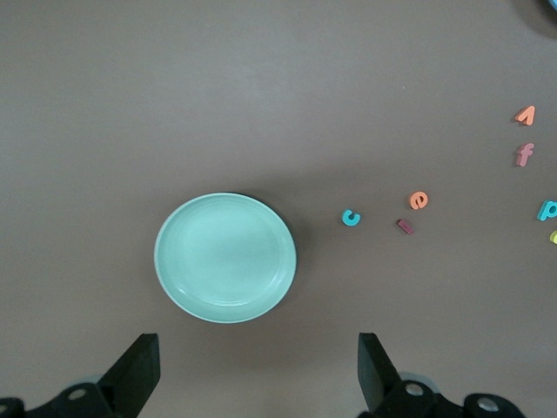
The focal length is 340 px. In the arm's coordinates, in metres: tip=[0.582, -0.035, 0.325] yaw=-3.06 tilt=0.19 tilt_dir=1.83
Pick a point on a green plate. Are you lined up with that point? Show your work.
Green plate: pixel (224, 250)
Spot straight below the gripper: (265, 193)
Gap right in the image ≈ -0.063 m
Gap up in the image ≈ -0.081 m
Image right, in the arm's axes = (cos(yaw), sin(yaw)) = (cos(-3.06), sin(-3.06)) = (-0.997, -0.082)
Image up, in the arm's axes = (-sin(yaw), cos(yaw)) = (0.082, -0.997)
Move = gap right * image right + gap up * image up = -0.063 * (-0.997, -0.082) + (-0.081) * (0.082, -0.997) = (0.056, 0.086) m
New position = tip + move = (0.582, -0.035) + (0.056, 0.086) = (0.638, 0.051) m
Distance to move = sqrt(0.056^2 + 0.086^2) = 0.103 m
Lined up (within 0.02 m)? 0.103 >= 0.02, so no
